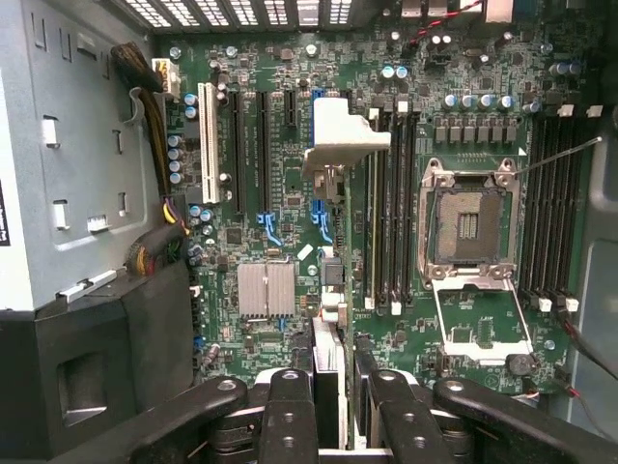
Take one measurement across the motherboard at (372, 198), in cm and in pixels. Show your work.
Physical size: about 31.0 cm
Opposite edges: (183, 198), (585, 198)
Apparent size = 585 - 183 = 402 px
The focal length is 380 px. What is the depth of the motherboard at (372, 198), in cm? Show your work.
Depth = focal length * physical size / apparent size = 380 * 31.0 / 402 = 29.3 cm
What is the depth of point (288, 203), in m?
0.29
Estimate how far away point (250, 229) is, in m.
0.30
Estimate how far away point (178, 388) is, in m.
0.26
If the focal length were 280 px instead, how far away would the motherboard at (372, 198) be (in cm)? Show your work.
Depth = focal length * physical size / apparent size = 280 * 31.0 / 402 = 21.6 cm
